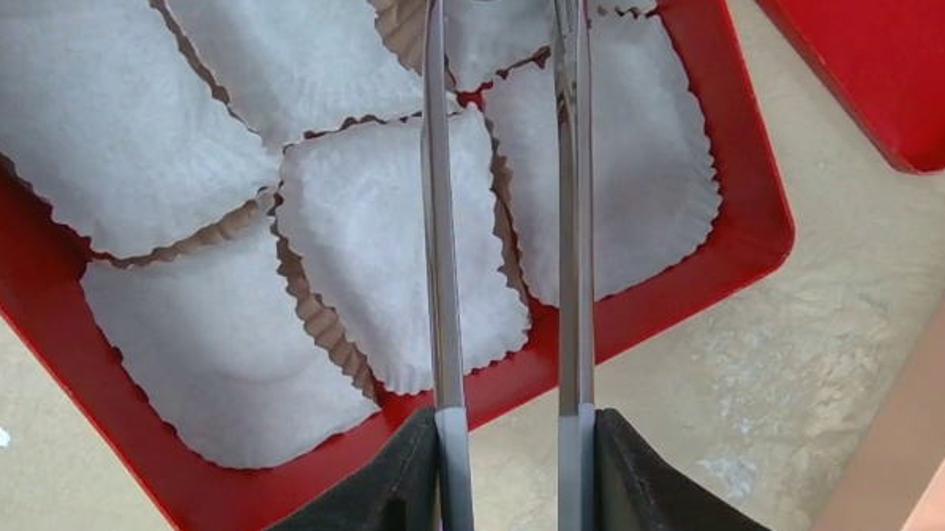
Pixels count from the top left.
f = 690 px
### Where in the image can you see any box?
(2, 261)

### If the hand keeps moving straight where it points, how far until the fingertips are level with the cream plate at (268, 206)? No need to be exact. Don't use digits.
not visible

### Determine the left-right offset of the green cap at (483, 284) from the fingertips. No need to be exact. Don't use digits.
not in this picture

